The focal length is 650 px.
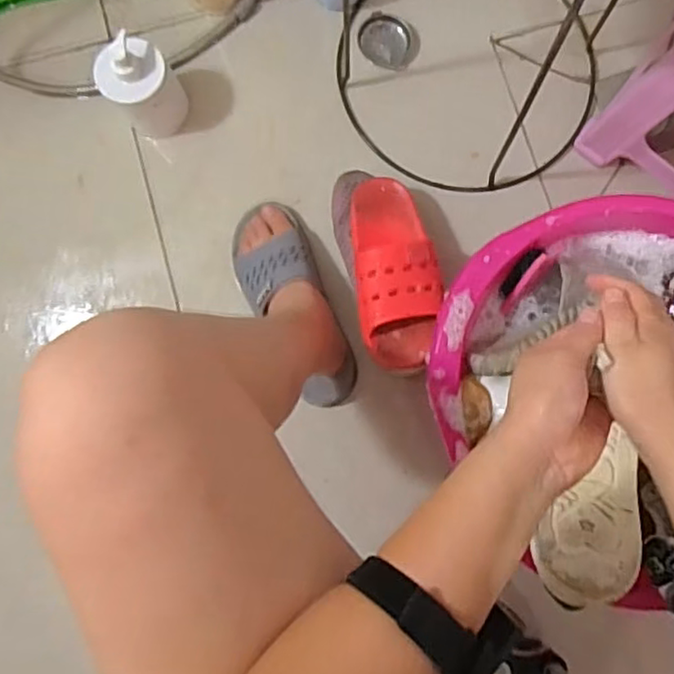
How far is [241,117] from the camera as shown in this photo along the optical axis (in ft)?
2.834

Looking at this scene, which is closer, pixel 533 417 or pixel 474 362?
pixel 533 417

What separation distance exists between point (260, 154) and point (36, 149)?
0.987 feet

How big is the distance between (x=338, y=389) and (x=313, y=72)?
0.429m

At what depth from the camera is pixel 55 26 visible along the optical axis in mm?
894

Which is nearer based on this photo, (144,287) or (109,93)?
(109,93)

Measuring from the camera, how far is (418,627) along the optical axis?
34.8cm

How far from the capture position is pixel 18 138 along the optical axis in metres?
0.885

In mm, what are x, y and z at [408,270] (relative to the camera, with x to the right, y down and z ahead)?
(80, -74, 702)

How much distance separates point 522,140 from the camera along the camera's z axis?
2.693ft

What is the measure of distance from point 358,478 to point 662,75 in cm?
58.9

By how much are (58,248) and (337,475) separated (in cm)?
46.7

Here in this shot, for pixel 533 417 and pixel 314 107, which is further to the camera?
pixel 314 107

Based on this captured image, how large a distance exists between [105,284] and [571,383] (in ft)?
2.102

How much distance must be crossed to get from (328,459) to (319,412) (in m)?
0.060

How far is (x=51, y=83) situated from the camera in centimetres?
88.5

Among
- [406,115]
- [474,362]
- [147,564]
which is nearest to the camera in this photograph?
[147,564]

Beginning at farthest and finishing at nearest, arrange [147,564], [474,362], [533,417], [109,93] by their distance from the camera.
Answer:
[109,93] > [474,362] > [533,417] > [147,564]

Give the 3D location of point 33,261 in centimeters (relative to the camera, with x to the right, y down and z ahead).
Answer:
(-39.4, -10.1, 87.7)

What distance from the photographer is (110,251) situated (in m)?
0.867

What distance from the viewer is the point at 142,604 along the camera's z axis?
35.6 cm

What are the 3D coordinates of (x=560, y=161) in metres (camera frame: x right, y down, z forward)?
(0.301, -0.235, 0.827)

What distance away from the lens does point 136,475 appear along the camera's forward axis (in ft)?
1.107
